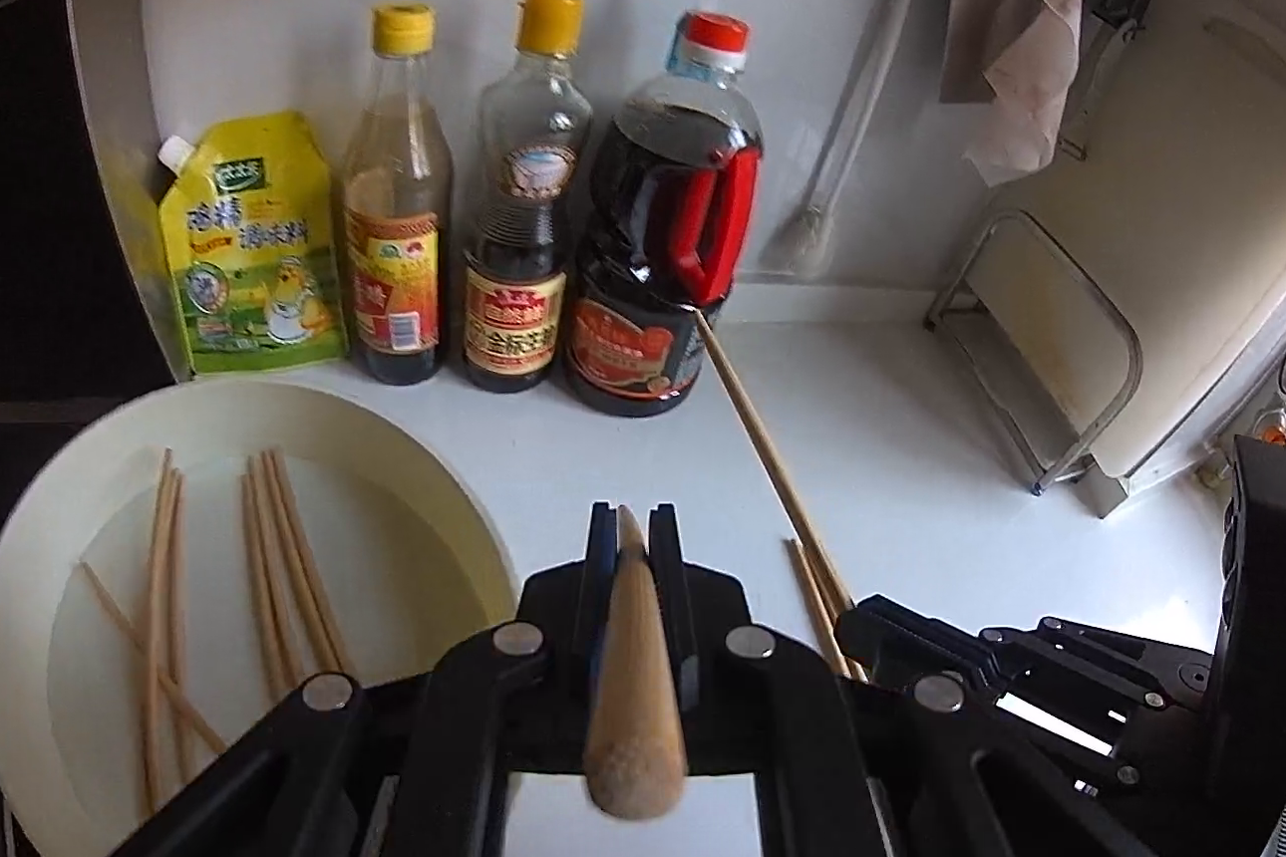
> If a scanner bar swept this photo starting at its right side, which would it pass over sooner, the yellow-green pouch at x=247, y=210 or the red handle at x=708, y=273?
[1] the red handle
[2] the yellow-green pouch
1
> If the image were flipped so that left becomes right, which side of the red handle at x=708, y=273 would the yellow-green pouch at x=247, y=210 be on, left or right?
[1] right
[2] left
1
